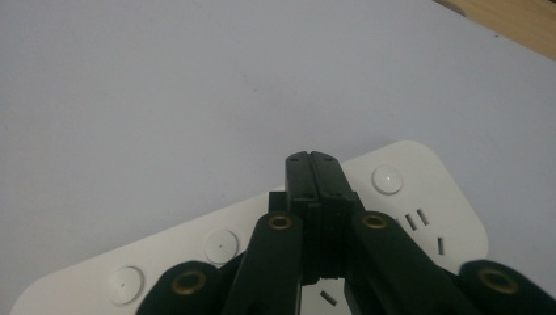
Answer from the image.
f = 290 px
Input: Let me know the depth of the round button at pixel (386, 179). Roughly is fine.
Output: ~14 cm
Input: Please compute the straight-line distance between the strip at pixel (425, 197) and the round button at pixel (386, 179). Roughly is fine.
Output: ~2 cm
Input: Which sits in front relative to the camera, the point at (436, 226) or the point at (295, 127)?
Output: the point at (436, 226)
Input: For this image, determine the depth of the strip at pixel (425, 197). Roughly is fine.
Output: ~13 cm
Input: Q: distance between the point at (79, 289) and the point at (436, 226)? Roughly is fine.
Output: ~16 cm
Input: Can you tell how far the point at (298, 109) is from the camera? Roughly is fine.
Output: ~19 cm
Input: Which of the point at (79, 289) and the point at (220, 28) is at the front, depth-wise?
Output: the point at (79, 289)
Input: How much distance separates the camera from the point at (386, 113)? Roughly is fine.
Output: ~19 cm
